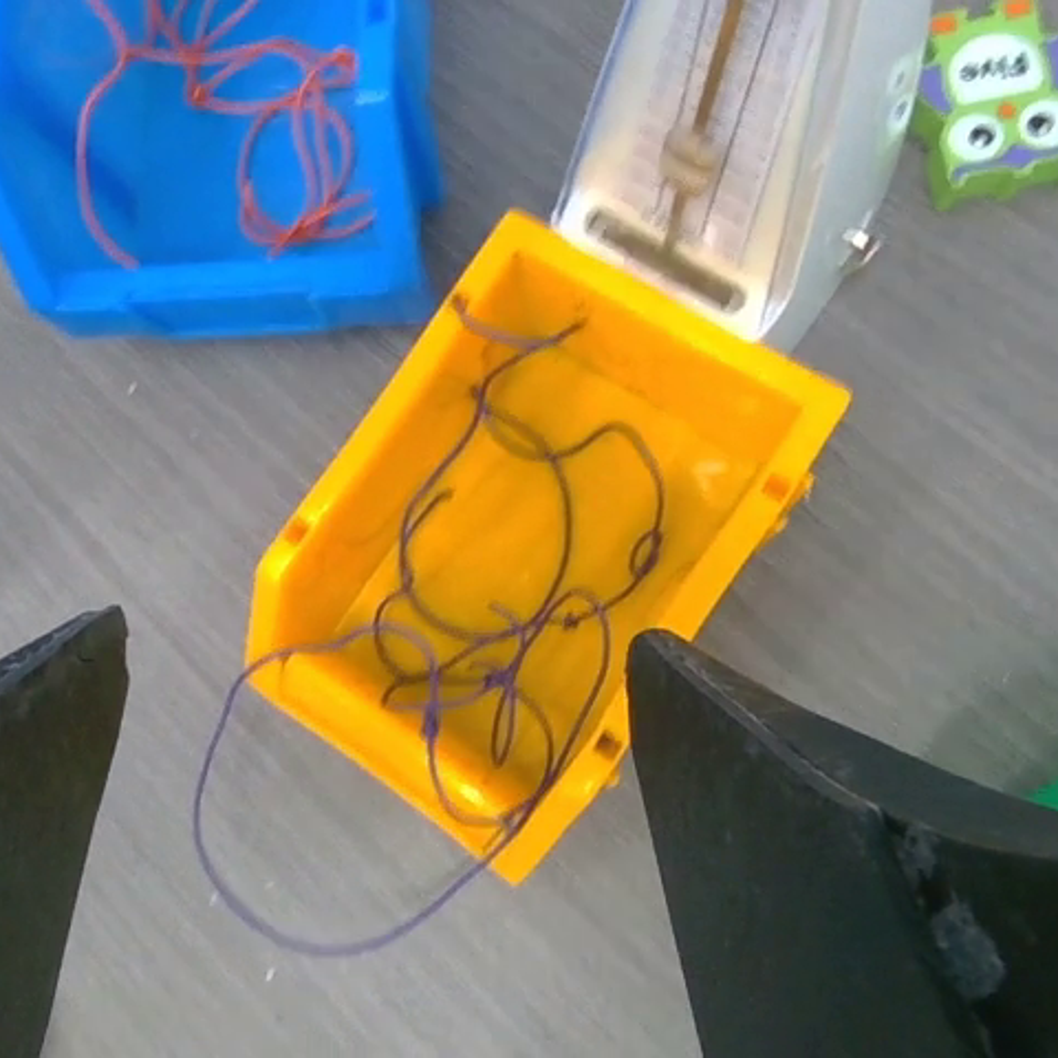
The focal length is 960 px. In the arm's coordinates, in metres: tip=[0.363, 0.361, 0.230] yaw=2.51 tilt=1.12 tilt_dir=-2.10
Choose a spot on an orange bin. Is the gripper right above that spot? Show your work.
Orange bin: pixel (732, 413)
Spot straight below the gripper: (495, 704)
Gap right in the image ≈ 0.083 m
Gap up in the image ≈ 0.092 m
Image right, in the arm's axes = (cos(yaw), sin(yaw)) = (cos(2.51), sin(2.51)) = (-0.807, 0.590)
Image up, in the arm's axes = (-sin(yaw), cos(yaw)) = (-0.590, -0.807)
Move = gap right × image right + gap up × image up = 0.083 × (-0.807, 0.590) + 0.092 × (-0.590, -0.807) = (-0.121, -0.025) m
New position = tip + move = (0.363, 0.361) + (-0.121, -0.025) = (0.242, 0.336) m
Distance to move = √((-0.121)² + (-0.025)²) = 0.124 m
Lined up (within 0.02 m)? 0.124 ≥ 0.02, so no
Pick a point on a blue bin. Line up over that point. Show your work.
Blue bin: pixel (212, 287)
Spot straight below the gripper: (495, 704)
Gap right in the image ≈ -0.095 m
Gap up in the image ≈ 0.147 m
Image right, in the arm's axes = (cos(yaw), sin(yaw)) = (cos(2.51), sin(2.51)) = (-0.807, 0.590)
Image up, in the arm's axes = (-sin(yaw), cos(yaw)) = (-0.590, -0.807)
Move = gap right × image right + gap up × image up = -0.095 × (-0.807, 0.590) + 0.147 × (-0.590, -0.807) = (-0.010, -0.175) m
New position = tip + move = (0.363, 0.361) + (-0.010, -0.175) = (0.353, 0.186) m
Distance to move = √((-0.010)² + (-0.175)²) = 0.175 m
Lined up already (within 0.02 m)? 0.175 ≥ 0.02, so no
